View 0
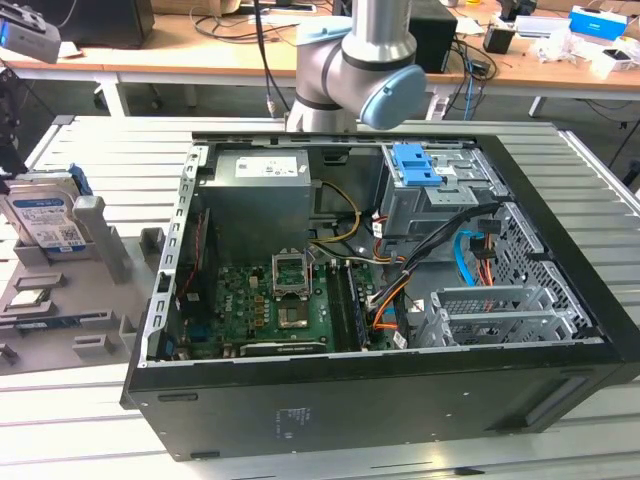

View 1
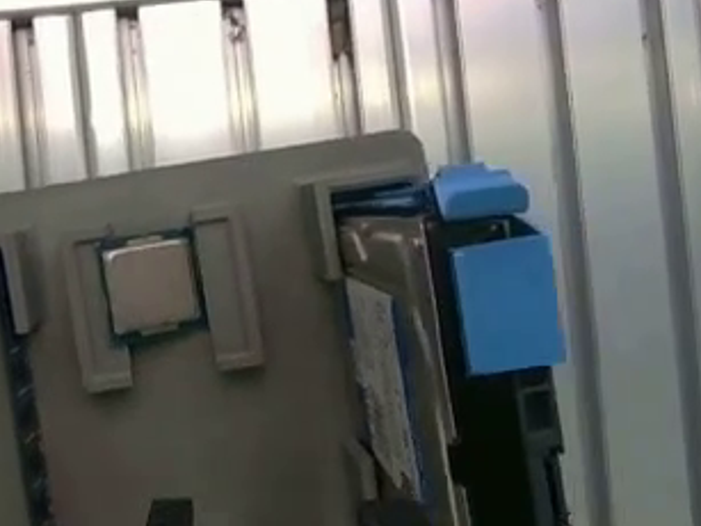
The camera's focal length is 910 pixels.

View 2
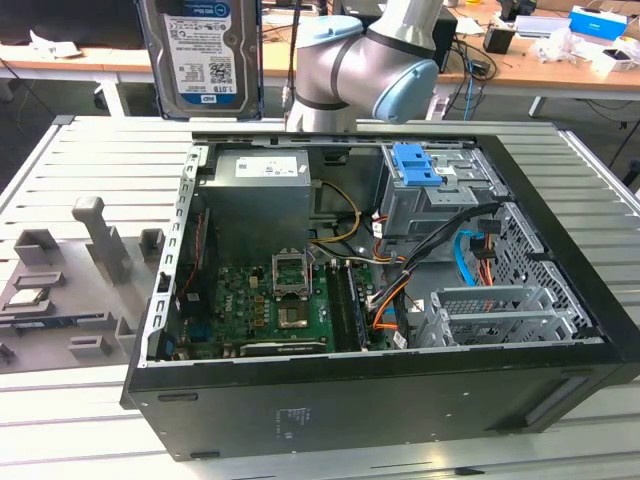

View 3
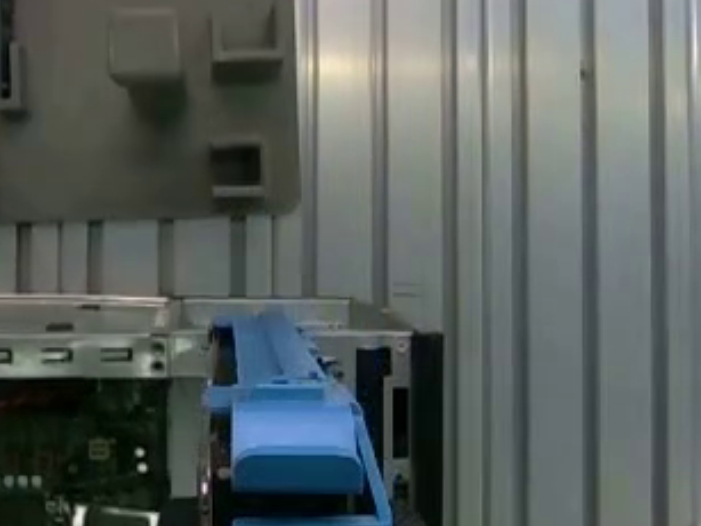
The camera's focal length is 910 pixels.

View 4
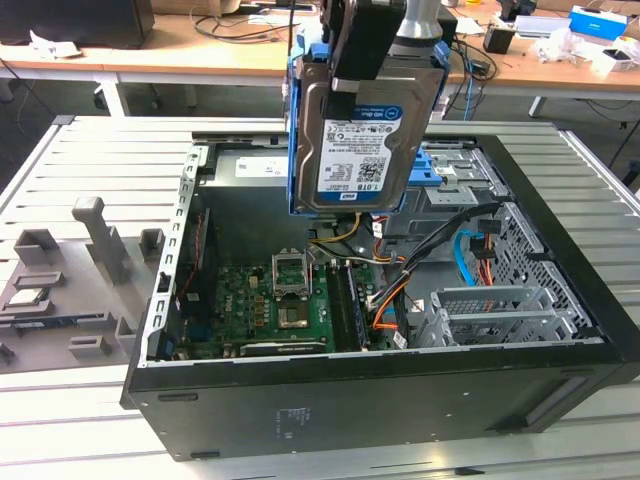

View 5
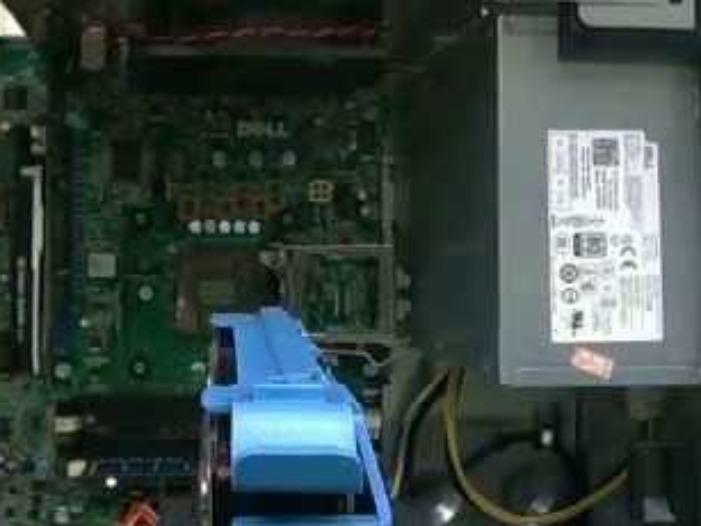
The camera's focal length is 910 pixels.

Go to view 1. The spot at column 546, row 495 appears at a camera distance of 20 centimetres.
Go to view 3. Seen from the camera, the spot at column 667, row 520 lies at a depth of 55 centimetres.
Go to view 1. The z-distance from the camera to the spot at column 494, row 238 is 19 centimetres.
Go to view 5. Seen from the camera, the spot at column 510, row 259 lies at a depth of 34 centimetres.
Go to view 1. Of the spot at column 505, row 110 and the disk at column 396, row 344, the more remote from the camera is the spot at column 505, row 110.
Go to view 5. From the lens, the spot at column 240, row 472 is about 13 centimetres away.
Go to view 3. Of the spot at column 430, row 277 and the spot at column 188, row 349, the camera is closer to the spot at column 188, row 349.
